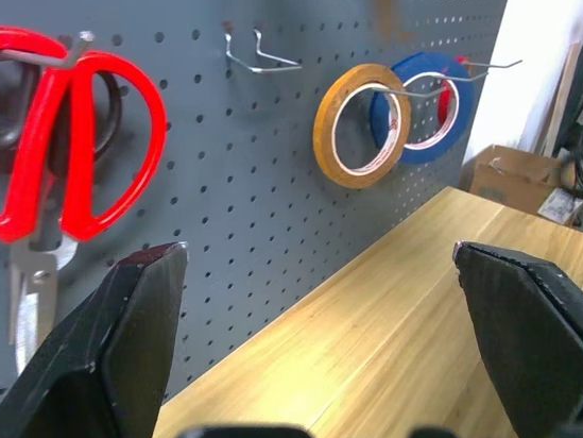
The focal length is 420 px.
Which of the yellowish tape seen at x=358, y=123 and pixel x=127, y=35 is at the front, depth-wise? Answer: The closer one is pixel x=127, y=35.
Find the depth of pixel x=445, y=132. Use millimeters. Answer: Approximately 433mm.
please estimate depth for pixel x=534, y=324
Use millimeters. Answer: Roughly 74mm from the viewpoint.
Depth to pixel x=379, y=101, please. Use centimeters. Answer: It's 38.2cm away.
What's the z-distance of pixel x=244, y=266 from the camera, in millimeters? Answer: The camera is 352mm from pixel x=244, y=266.
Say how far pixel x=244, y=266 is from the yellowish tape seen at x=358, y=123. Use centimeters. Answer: Somewhere around 16.9cm.
